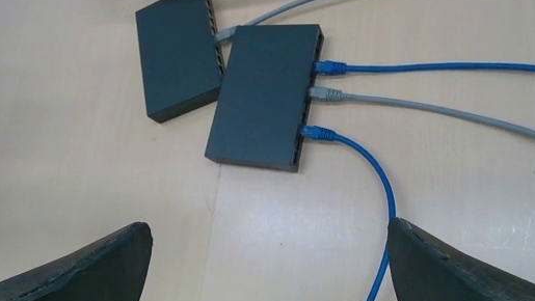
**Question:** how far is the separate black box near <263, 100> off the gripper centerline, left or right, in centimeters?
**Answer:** That's 1.4 centimeters to the left.

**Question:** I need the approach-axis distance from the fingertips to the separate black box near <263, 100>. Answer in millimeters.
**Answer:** About 260 millimeters along the axis.

